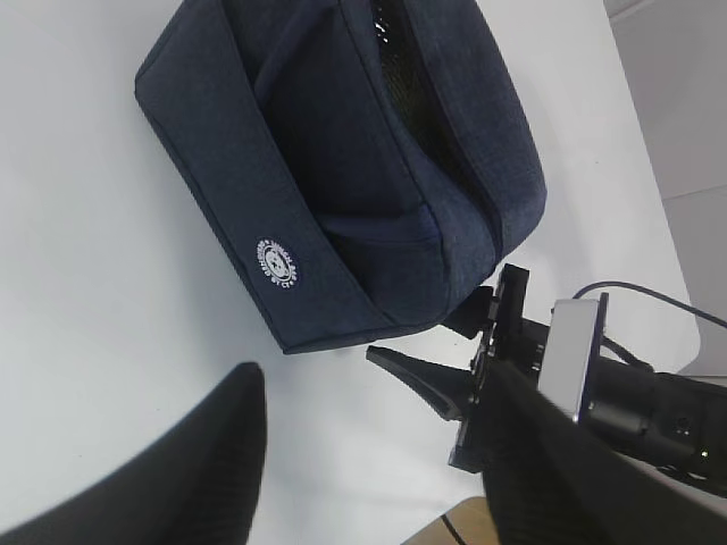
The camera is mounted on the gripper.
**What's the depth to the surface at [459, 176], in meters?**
0.318 meters

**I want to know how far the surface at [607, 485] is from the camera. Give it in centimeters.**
7.4 centimeters

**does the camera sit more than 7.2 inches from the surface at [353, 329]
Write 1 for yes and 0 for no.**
1

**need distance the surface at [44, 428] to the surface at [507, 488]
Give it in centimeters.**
32.2 centimeters

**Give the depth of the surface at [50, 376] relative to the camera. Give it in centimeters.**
33.9 centimeters

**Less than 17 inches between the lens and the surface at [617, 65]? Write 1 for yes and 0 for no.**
0

